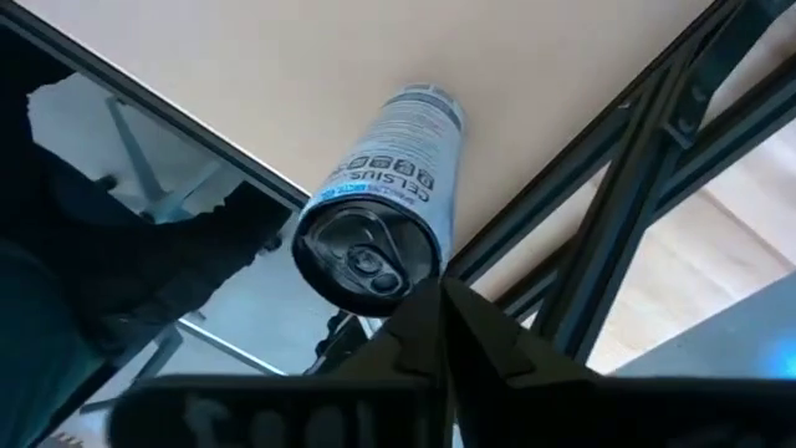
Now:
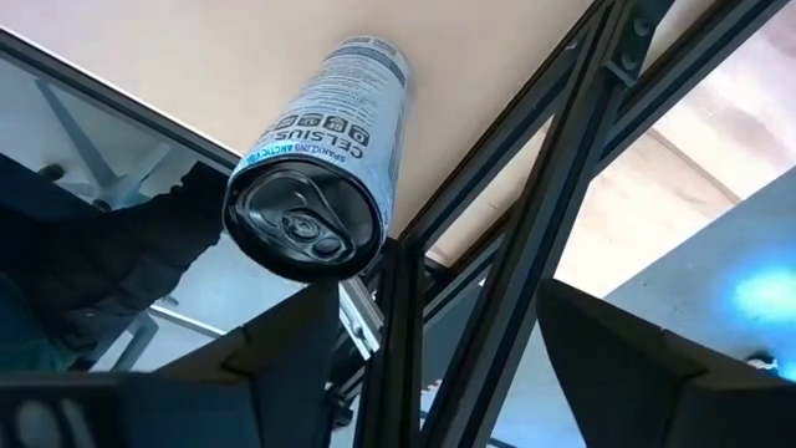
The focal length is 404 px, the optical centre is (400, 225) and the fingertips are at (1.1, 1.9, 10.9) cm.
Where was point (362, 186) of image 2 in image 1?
[428, 228]
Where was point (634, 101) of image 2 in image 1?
[687, 161]
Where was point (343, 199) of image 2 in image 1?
[407, 239]
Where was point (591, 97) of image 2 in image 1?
[645, 158]
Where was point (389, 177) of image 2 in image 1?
[449, 220]
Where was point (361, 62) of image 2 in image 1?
[423, 109]
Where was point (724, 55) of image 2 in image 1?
[780, 124]
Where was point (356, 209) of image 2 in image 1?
[417, 249]
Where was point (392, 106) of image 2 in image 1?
[451, 152]
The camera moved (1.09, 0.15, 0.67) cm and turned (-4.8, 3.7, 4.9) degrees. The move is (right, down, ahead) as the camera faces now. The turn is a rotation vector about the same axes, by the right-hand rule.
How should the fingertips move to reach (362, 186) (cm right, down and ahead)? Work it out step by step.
Same point in image 1: (428, 228)
Lens distortion: small
Corrected for the turn = (428, 228) rotated by (4.8, -3.7, -4.9) degrees = (401, 193)
Shift in x = 401 - 362 = 39 px
Pixels from centre = 401 - 400 = 1 px
Depth = (focal length * move right - pixels from centre * move ahead) / shift = (404 * 1.09 - 1 * 0.67) / 39 = (440.36 - 0.67) / 39 = 439.69 / 39 = 11.3 cm
Right of the camera = (x - centre x) * depth / focal length = (362 - 400) * 11.3 / 404 = -1.1 cm
Down from the camera = (y - centre y) * depth / focal length = (186 - 225) * 11.3 / 404 = -1.1 cm
Offset = (right, down, depth) - fingertips = (-1.1, -1.1, 11.3) - (1.1, 1.9, 10.9) = (-2.2, -3.0, 0.4) cm
Between the fingers? no
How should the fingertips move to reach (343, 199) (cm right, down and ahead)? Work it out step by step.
Same point in image 1: (407, 239)
Lens distortion: small
Corrected for the turn = (407, 239) rotated by (4.8, -3.7, -4.9) degrees = (381, 206)
Shift in x = 381 - 343 = 38 px
Pixels from centre = 381 - 400 = -19 px
Depth = (focal length * move right - pixels from centre * move ahead) / shift = (404 * 1.09 - (-19) * 0.67) / 38 = (440.36 - (-12.73)) / 38 = 453.09 / 38 = 11.9 cm
Right of the camera = (x - centre x) * depth / focal length = (343 - 400) * 11.9 / 404 = -1.7 cm
Down from the camera = (y - centre y) * depth / focal length = (199 - 225) * 11.9 / 404 = -0.8 cm
Offset = (right, down, depth) - fingertips = (-1.7, -0.8, 11.9) - (1.1, 1.9, 10.9) = (-2.8, -2.7, 1.0) cm
Between the fingers? no
